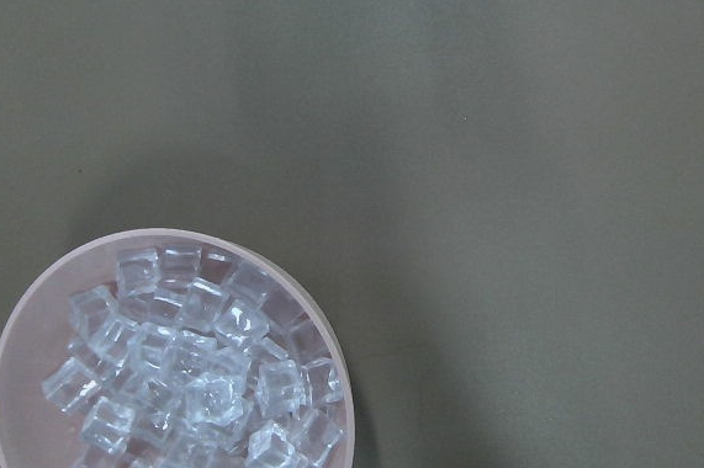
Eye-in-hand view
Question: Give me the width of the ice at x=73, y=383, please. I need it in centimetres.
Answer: 2.7 centimetres

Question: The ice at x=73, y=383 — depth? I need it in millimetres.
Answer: 339 millimetres

